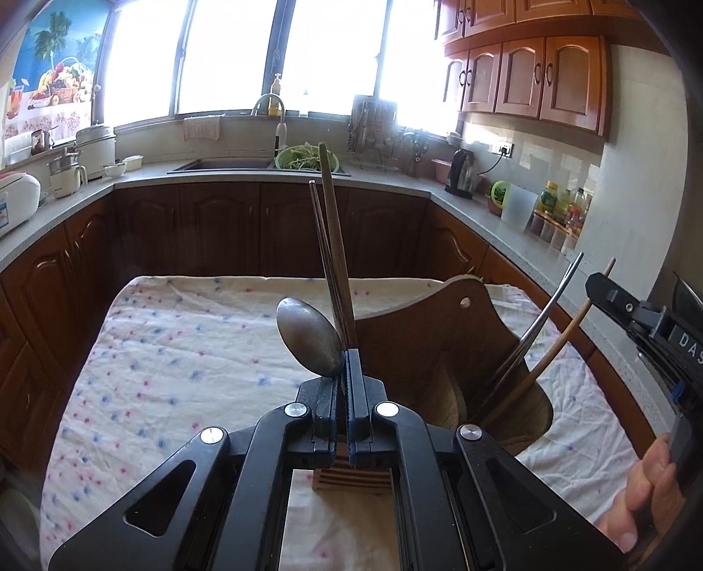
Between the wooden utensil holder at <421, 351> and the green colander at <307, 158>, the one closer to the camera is the wooden utensil holder.
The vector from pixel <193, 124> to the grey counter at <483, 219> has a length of 1561 mm.
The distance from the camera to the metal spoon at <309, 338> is 100 mm.
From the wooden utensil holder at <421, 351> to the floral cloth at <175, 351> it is 284 mm.
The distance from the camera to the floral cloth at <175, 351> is 286 mm.
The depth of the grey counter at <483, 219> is 852 mm.
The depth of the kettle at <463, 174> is 1106 mm.
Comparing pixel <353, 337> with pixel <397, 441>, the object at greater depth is pixel <353, 337>.
